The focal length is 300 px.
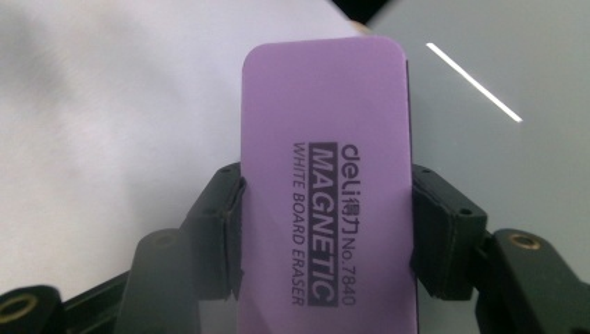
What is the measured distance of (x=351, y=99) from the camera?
77 mm

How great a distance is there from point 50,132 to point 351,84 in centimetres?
15.2

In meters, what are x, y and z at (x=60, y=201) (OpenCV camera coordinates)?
(-0.102, 0.015, 0.131)

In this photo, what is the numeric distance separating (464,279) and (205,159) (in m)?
0.146

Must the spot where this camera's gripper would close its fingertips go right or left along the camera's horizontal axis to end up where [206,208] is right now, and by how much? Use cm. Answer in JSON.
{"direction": "left", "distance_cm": 2.9}

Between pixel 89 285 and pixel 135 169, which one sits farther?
pixel 135 169

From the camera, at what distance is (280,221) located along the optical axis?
2.97 inches

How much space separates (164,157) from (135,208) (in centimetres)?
3.5

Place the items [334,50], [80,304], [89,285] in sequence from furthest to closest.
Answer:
[89,285], [334,50], [80,304]

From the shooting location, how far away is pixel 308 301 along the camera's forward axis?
7.2 centimetres

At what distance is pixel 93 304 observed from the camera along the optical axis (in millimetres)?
61

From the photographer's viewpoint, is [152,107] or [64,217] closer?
[64,217]

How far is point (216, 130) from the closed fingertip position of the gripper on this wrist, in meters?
0.108

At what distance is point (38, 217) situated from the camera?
0.406 ft

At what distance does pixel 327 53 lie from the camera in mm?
80

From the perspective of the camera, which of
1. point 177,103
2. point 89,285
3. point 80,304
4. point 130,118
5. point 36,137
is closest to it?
point 80,304

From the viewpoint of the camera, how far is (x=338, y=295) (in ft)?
0.234

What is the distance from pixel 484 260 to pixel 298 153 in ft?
0.156

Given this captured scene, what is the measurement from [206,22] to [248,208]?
0.252 meters

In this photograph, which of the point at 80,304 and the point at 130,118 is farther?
the point at 130,118

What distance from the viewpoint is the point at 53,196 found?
0.131m

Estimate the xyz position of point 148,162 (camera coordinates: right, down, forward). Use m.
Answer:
(-0.078, -0.002, 0.161)

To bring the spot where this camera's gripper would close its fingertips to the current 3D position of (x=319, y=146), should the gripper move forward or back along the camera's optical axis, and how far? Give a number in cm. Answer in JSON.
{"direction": "back", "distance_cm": 3.6}

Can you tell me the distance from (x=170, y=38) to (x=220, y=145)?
11.2cm

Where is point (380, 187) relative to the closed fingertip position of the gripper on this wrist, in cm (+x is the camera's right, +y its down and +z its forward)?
(1.2, -0.2, -3.9)

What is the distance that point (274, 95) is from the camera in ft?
0.265

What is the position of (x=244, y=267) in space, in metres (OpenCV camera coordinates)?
(-0.013, 0.026, 0.078)
